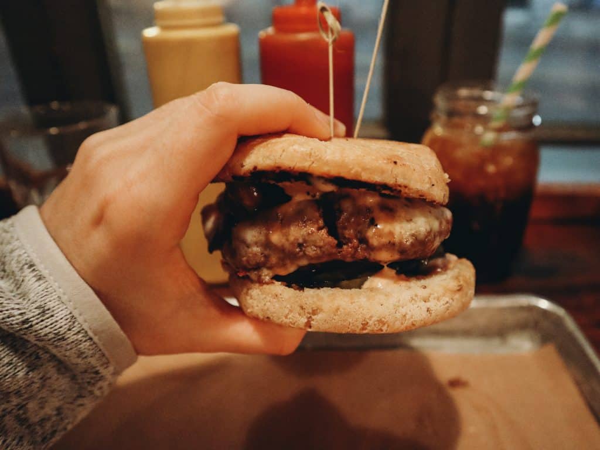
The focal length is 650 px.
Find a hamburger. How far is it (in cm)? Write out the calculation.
Position in the image: (338, 234)
Endpoints: (206, 205), (473, 270)
Apparent size = √((473 − 206)² + (270 − 205)²) = 275 px
Physical size ≈ 11.5 cm
Distance = focal length × physical size ÷ apparent size = 650 × 11.5 ÷ 275 = 27.2 cm
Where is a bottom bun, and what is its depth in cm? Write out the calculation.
Position in the image: (364, 302)
Endpoints: (242, 307), (474, 292)
Apparent size = √((474 − 242)² + (307 − 292)²) = 232 px
Physical size ≈ 9.6 cm
Distance = focal length × physical size ÷ apparent size = 650 × 9.6 ÷ 232 = 26.9 cm
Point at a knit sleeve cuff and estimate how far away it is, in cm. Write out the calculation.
Position in the image: (74, 289)
Endpoints: (19, 214), (128, 366)
Apparent size = √((128 − 19)² + (366 − 214)²) = 187 px
Physical size ≈ 7.5 cm
Distance = focal length × physical size ÷ apparent size = 650 × 7.5 ÷ 187 = 26.1 cm
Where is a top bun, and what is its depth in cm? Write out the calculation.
Position in the image: (344, 163)
Endpoints: (234, 152), (447, 175)
Apparent size = √((447 − 234)² + (175 − 152)²) = 214 px
Physical size ≈ 8.4 cm
Distance = focal length × physical size ÷ apparent size = 650 × 8.4 ÷ 214 = 25.5 cm
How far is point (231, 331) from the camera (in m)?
0.285
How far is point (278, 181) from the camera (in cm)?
27.9
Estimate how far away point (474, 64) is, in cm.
50.7
